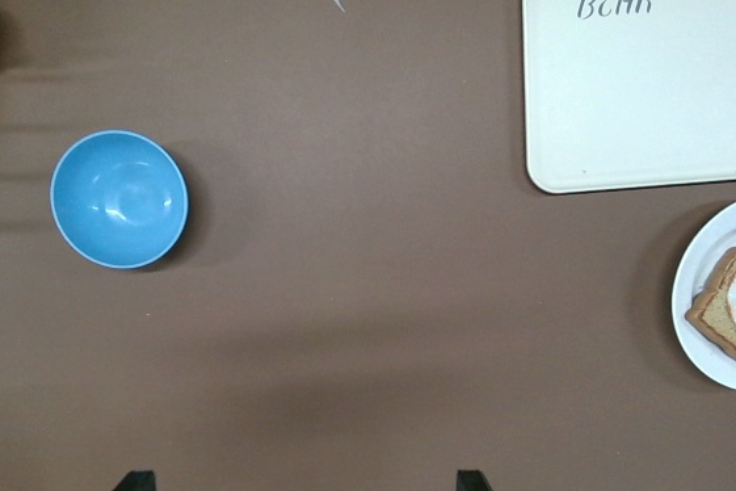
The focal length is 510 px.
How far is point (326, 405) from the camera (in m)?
0.576
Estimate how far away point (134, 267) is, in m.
0.506
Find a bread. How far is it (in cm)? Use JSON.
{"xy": [722, 313], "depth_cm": 52.0}
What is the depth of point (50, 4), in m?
0.517
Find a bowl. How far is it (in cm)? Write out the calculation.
Pixel: (118, 191)
Edge pixels: (119, 130), (119, 268)
Span in the image = 268 − 130 = 138 px
Physical span ≈ 13.6 cm
Depth = focal length × physical span / span in the image = 510 × 13.6 / 138 = 50.3 cm
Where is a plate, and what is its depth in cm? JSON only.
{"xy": [734, 223], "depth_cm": 53.5}
